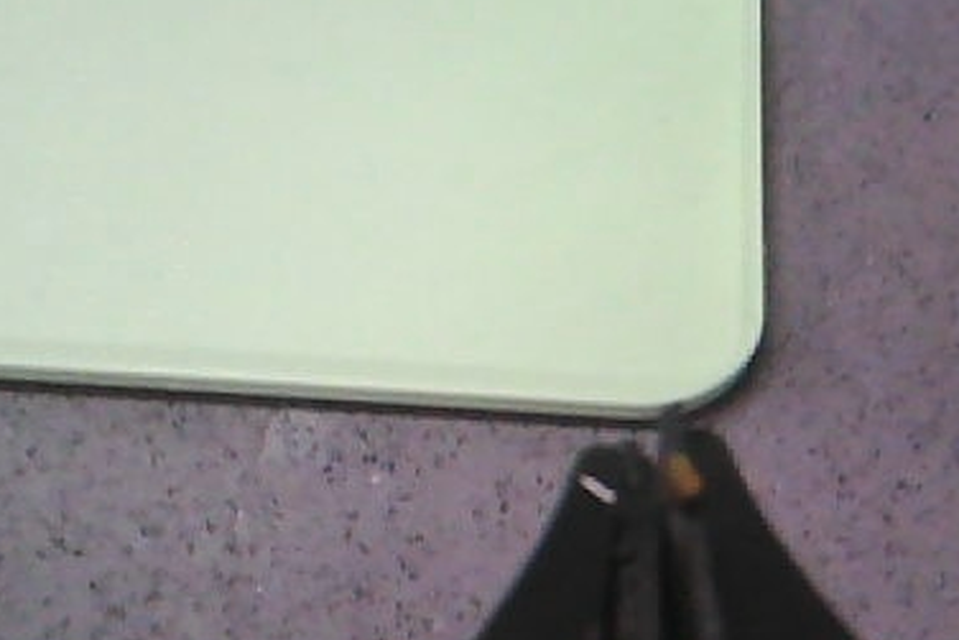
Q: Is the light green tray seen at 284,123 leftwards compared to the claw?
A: Yes
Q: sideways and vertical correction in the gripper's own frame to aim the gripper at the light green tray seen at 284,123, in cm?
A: It's 12.1 cm left and 5.4 cm down in the gripper's frame.
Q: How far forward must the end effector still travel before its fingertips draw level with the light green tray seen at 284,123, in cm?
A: Around 30.2 cm forward.
